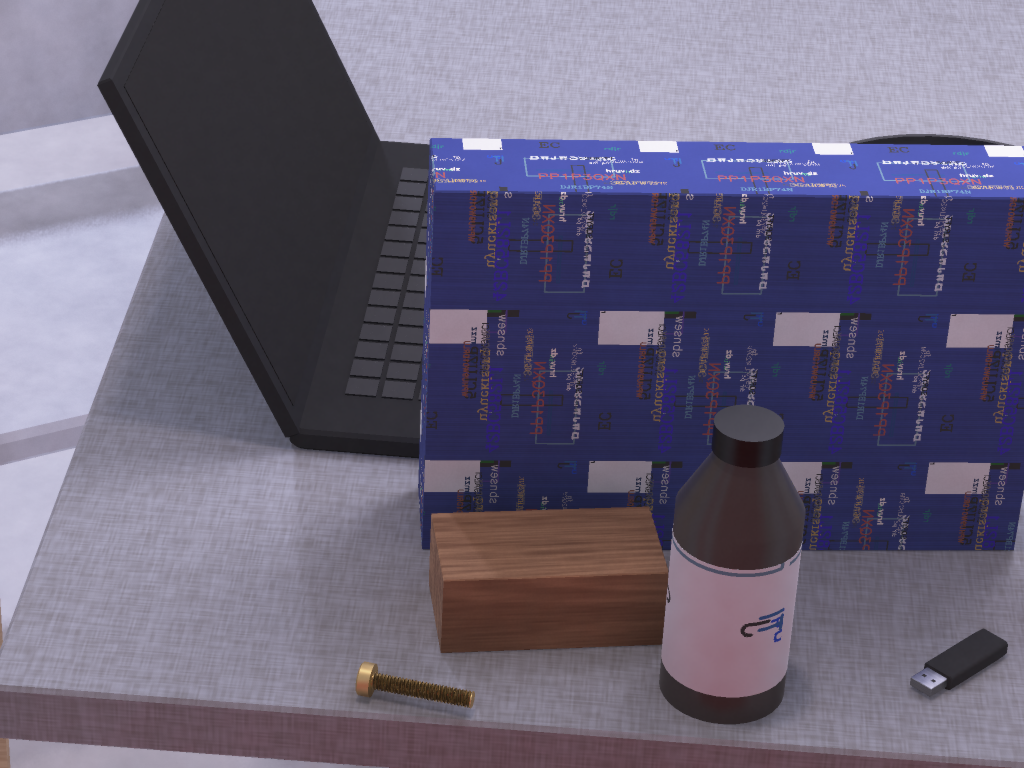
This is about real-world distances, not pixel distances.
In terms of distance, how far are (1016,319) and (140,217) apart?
56.29 inches

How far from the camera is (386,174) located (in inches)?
64.82

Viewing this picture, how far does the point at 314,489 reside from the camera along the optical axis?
4.505 ft

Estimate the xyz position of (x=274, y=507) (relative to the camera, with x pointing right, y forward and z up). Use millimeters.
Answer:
(-116, 1358, -60)

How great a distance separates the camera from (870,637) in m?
1.287

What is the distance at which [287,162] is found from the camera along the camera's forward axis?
4.948 feet

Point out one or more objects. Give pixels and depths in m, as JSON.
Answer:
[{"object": "block", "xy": [547, 579], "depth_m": 1.247}, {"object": "plug", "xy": [959, 662], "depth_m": 1.260}]

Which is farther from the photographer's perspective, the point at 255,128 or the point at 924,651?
the point at 255,128

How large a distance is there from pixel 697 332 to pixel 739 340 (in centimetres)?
2.0

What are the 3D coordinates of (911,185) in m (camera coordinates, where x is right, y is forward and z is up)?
(0.181, 1.259, 0.090)

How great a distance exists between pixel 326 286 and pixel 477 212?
281mm

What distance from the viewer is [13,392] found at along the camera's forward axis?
2309mm

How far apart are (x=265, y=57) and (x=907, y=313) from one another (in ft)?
1.408

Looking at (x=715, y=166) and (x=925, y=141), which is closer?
(x=715, y=166)

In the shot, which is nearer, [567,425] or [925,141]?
[567,425]

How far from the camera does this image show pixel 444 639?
1.257 m

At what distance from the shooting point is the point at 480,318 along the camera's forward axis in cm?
126.8

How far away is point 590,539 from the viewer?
1274mm
